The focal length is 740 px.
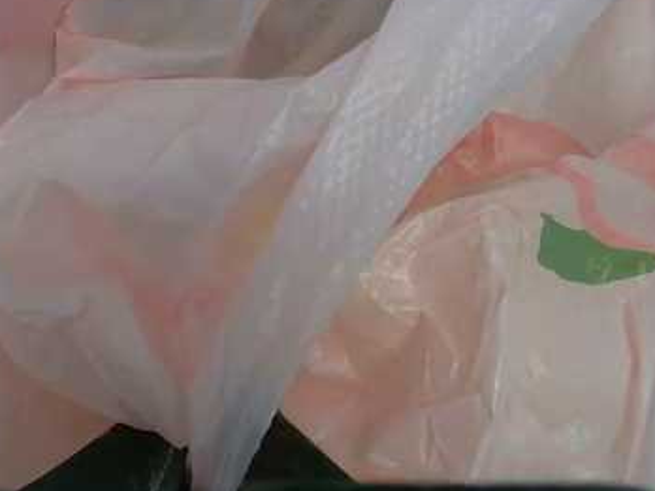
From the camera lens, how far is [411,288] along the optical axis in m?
0.218

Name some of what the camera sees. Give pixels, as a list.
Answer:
- bag [271, 236]

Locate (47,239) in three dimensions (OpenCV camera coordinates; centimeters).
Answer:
(-5.5, -0.1, 13.9)

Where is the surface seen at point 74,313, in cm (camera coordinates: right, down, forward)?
(-4.6, 1.2, 13.1)

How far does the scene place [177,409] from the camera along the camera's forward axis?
10.2cm

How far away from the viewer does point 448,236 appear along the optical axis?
22.1 centimetres

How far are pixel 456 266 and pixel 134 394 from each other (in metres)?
0.125

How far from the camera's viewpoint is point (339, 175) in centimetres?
9.4

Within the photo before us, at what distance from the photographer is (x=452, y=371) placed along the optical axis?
0.219 meters

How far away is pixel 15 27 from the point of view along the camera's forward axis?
198mm

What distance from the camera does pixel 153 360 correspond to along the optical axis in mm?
120

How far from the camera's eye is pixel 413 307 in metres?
0.218
